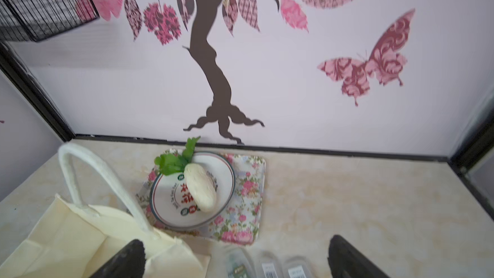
Query: The canvas bag @ (x=79, y=234) would vanish from the frame earliest under a pan in which direction, left or right?
A) left B) right
Result: B
Query: To put the canvas bag @ (x=79, y=234) at the image centre by sliding the object itself, should it move right or left?
A) left B) right
Result: B
